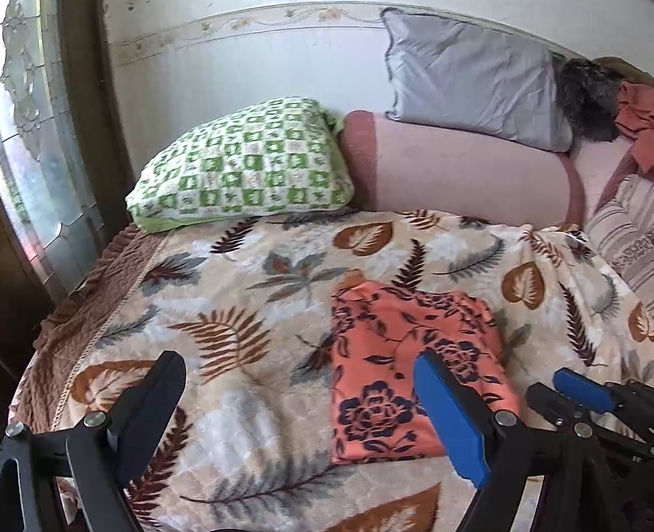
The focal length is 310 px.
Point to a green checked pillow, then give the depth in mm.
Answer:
(247, 164), 645 mm

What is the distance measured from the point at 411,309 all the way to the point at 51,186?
3.505 feet

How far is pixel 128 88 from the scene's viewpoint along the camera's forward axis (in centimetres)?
91.2

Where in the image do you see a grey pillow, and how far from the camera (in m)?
[471,78], 0.729 m

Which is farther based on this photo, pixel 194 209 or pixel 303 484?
pixel 194 209

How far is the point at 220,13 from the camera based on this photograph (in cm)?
76.5

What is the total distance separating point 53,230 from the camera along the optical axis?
70.6cm

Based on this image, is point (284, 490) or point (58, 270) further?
point (58, 270)

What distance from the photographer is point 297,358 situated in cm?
42.0

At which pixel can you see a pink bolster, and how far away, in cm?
[460, 168], 76.4 cm

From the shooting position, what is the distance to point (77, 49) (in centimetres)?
60.0

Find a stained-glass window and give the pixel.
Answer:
[25,124]

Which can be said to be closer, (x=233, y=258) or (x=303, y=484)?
(x=303, y=484)

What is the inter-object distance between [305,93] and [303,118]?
0.302 metres

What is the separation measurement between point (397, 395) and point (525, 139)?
89.1 centimetres

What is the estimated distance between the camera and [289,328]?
0.466 metres

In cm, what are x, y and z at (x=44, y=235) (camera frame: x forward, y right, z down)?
(66.9, -88.0, -9.7)

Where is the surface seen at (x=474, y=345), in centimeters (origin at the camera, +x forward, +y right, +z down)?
(37.3, 19.9, 10.5)

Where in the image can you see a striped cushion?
(653,244)

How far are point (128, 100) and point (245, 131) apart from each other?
0.751 m

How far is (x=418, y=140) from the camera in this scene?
78.2cm

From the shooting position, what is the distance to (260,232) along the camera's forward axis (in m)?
0.670

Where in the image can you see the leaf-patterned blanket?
(247, 336)
